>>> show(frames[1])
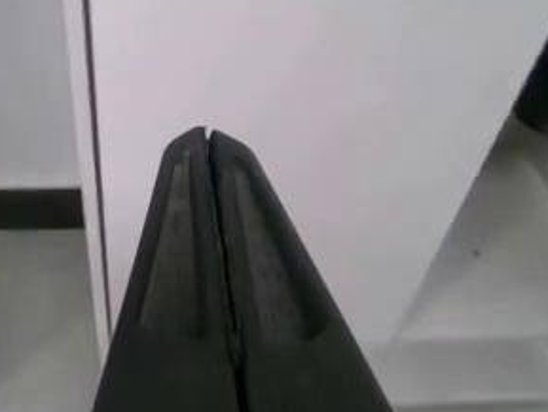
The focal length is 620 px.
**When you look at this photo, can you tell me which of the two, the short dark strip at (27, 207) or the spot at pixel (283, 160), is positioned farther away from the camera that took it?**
the short dark strip at (27, 207)

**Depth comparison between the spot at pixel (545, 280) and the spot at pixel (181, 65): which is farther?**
the spot at pixel (545, 280)

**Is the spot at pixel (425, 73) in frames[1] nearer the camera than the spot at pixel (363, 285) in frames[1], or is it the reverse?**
the spot at pixel (425, 73) in frames[1]

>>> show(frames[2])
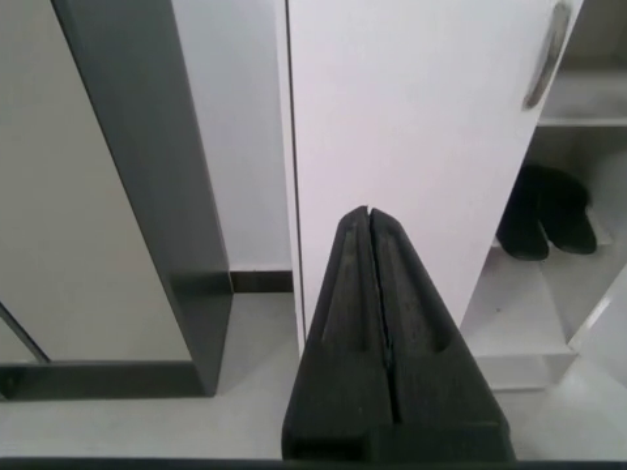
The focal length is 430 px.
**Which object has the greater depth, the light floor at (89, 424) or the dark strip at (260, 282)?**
the dark strip

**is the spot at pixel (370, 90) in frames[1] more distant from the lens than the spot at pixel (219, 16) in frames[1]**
yep

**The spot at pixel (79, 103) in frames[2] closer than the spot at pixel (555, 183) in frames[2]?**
yep

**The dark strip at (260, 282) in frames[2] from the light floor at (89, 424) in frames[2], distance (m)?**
~0.398 m

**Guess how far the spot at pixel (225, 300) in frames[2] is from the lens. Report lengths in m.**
~0.866 m

